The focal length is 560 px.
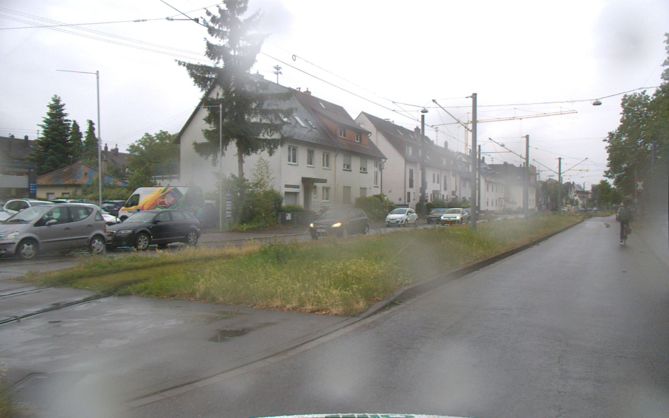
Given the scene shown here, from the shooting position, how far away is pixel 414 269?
33.9 feet

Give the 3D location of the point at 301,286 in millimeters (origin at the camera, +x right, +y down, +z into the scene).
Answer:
(-568, 1134, 8284)

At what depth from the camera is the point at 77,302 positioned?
8.69 meters

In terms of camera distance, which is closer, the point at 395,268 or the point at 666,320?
the point at 666,320

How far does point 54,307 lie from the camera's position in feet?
26.0

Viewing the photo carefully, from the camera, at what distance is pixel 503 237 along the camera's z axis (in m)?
21.6

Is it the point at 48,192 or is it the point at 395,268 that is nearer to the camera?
the point at 395,268

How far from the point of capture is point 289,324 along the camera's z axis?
8030 millimetres

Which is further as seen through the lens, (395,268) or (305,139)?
(305,139)

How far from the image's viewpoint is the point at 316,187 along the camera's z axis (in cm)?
4786

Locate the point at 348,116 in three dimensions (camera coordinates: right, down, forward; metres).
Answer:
(0.90, -9.32, 61.96)

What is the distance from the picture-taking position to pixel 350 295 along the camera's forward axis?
831 centimetres

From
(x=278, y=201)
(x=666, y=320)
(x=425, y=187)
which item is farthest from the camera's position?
(x=425, y=187)

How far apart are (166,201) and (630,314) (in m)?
27.5

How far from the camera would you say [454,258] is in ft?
44.1

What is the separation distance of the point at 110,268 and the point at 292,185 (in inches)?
1273

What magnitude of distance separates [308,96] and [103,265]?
45.2 metres

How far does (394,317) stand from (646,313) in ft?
13.2

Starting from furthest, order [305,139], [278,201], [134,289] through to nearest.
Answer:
1. [305,139]
2. [278,201]
3. [134,289]

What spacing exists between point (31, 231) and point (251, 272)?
1017 centimetres

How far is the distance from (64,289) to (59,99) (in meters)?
59.9

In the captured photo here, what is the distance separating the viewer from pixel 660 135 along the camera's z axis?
124 ft

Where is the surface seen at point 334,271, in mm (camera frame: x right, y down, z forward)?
(-98, 1102, 9821)
